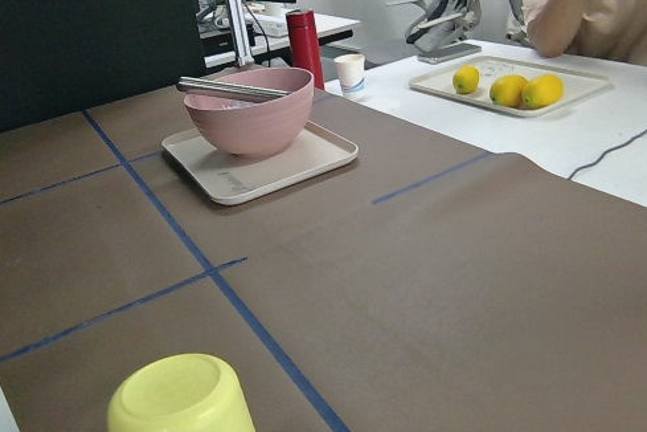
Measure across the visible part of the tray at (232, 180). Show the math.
True span ≈ 25.9 cm
Opposite edges: (184, 168), (355, 158)
Span in pixels = sqrt((355 - 184)^2 + (168 - 158)^2) = 171 px
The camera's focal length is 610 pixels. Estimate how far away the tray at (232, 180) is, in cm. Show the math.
Depth = focal length * true span / span in pixels = 610 * 25.9 / 171 = 92.4 cm
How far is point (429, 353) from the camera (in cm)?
48.2
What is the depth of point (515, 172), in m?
0.744
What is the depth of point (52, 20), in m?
1.276
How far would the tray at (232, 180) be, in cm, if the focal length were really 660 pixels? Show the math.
Depth = focal length * true span / span in pixels = 660 * 25.9 / 171 = 100.0 cm
